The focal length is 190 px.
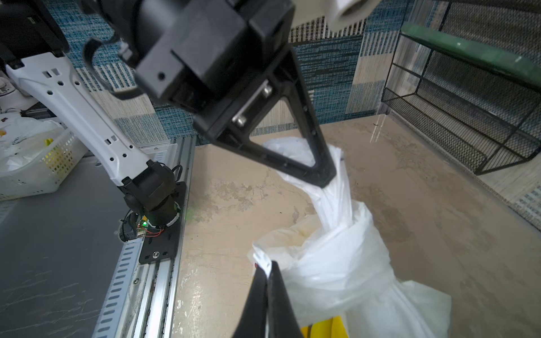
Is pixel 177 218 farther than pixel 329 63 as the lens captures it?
No

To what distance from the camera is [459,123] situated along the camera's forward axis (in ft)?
1.668

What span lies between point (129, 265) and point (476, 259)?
673 mm

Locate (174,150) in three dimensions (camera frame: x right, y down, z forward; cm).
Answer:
(-31.3, -5.4, 64.2)

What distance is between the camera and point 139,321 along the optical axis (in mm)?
325

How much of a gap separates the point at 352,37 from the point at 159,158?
70.7 cm

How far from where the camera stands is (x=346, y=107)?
73.4 cm

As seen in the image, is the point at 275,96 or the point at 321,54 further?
the point at 321,54

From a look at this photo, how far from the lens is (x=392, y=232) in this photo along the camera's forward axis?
402mm

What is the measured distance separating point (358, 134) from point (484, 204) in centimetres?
33.4

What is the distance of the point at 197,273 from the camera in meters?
0.372

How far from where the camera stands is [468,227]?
1.305ft

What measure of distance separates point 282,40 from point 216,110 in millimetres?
46

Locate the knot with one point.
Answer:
(348, 233)

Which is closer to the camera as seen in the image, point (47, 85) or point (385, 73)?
point (47, 85)

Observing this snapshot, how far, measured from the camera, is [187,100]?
9.0cm

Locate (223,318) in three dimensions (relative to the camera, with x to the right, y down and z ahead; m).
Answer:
(-0.073, 0.238, 0.320)

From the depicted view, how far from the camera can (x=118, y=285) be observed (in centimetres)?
36.3
